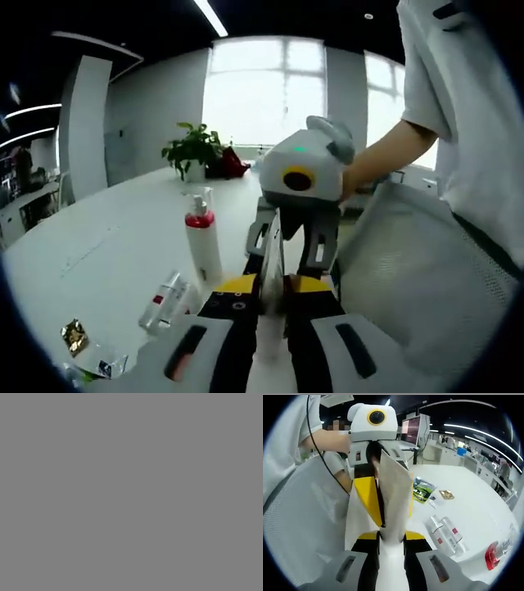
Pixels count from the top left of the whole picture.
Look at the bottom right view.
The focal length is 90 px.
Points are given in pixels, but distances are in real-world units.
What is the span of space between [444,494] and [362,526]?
1.144 ft

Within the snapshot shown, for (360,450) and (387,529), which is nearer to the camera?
(387,529)

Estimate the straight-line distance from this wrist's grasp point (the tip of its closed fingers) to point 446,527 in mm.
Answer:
139

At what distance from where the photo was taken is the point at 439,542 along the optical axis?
0.16m

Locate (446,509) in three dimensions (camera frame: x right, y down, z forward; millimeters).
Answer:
(196, 56, 262)

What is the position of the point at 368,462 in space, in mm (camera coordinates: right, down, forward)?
(-27, -36, 93)

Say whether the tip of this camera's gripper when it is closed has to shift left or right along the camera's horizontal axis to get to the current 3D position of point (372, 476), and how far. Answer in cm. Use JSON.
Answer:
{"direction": "left", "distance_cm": 3.0}

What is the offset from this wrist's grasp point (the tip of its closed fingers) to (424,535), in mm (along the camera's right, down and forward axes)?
(73, 52, 67)

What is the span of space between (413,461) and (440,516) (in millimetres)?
646

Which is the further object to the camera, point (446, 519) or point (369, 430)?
point (446, 519)

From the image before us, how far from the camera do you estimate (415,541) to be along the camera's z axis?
0.08 m

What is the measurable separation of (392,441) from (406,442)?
0.62 meters

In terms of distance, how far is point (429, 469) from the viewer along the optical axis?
0.56m

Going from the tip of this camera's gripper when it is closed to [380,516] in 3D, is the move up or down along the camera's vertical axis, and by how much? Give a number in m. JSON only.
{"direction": "up", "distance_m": 0.036}

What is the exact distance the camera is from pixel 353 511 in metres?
0.26

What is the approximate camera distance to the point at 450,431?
3189 mm

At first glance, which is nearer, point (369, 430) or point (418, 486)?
point (369, 430)

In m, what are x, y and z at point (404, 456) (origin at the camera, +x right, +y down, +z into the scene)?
(0.017, -0.053, 0.115)

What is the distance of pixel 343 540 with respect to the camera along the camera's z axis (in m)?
0.18

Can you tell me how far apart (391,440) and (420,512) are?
21.5 cm

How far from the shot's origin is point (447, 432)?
10.899 feet

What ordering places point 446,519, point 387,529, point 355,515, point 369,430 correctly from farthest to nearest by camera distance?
point 355,515
point 446,519
point 369,430
point 387,529

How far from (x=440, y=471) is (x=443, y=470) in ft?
0.18

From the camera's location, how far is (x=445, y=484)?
39.8 centimetres

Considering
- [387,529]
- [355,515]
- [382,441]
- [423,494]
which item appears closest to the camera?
[387,529]

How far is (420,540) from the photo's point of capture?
0.08m

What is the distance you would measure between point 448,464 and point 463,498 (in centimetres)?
256.1
